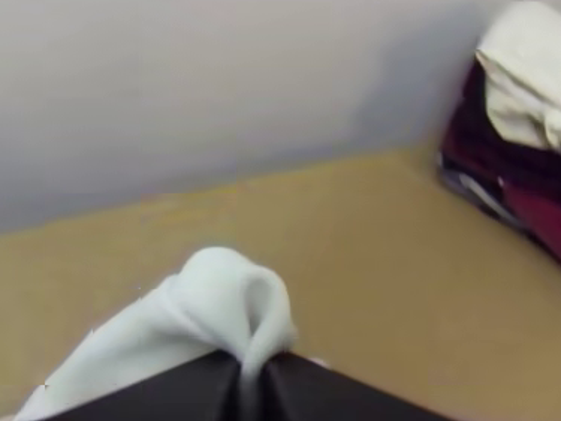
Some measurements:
Q1. What's the camera depth reading for point x=74, y=122?
A1. 49.7 centimeters

Q2. Using depth, how far is point x=507, y=65 from point x=489, y=164?
A2. 12.1 centimeters

Q3. Tell me the distance between point x=247, y=122 and point x=388, y=80.
A3. 22.0 centimeters

Q4. Who is nearer to the camera, point x=92, y=267 or point x=489, y=164?
A4. Point x=92, y=267

Q5. Checking: how far is point x=507, y=65 from my camera right now?
A5. 50.6 centimeters

Q6. How far is point x=262, y=11 away from point x=92, y=267?
A6. 31.6 centimeters

